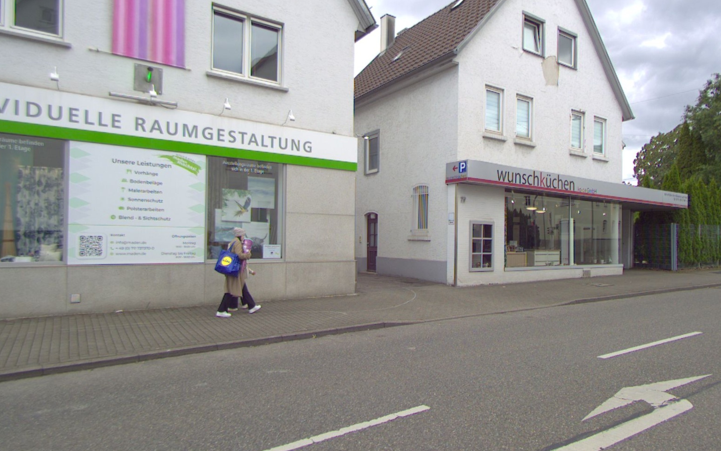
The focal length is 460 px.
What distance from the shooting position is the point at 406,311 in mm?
9130

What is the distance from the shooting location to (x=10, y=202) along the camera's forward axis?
9.03 m

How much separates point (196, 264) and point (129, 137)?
8.72 ft

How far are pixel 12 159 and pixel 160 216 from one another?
9.41ft

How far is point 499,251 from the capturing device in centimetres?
1451

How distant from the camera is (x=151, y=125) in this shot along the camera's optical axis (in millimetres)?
9173

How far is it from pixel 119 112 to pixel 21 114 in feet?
4.87

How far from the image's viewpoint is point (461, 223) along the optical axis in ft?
44.9

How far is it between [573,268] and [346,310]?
11.3 m

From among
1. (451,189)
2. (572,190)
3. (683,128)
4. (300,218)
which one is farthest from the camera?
(683,128)

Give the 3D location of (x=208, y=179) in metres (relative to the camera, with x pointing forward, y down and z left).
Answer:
(11.01, -1.04, 3.57)

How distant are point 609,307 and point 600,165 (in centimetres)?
959

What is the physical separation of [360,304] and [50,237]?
619 cm

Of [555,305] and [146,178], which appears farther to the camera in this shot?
[555,305]

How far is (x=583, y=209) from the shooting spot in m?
24.4

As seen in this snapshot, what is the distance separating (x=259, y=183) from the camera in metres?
10.8

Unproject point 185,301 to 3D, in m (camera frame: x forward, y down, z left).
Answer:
(9.36, 1.46, 3.50)

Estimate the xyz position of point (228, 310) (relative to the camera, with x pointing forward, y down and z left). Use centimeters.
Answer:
(861, 153, 244)

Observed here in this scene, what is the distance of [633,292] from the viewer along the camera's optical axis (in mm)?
12780

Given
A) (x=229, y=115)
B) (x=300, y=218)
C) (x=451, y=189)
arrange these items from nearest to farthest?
(x=229, y=115), (x=300, y=218), (x=451, y=189)

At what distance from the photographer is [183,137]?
949cm

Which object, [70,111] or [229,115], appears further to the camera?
[229,115]
